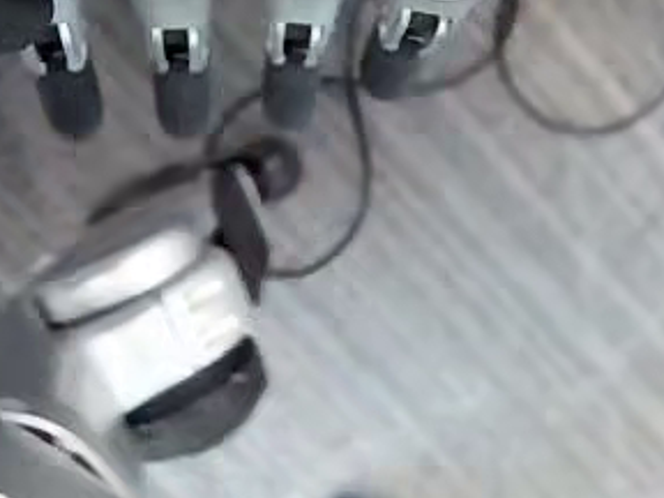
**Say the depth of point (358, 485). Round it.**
69 centimeters

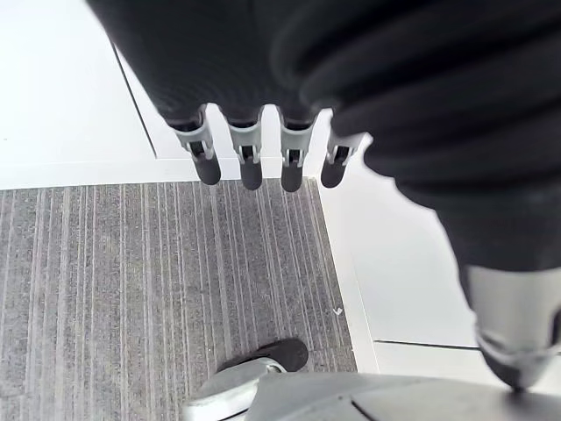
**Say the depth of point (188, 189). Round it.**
63 centimeters

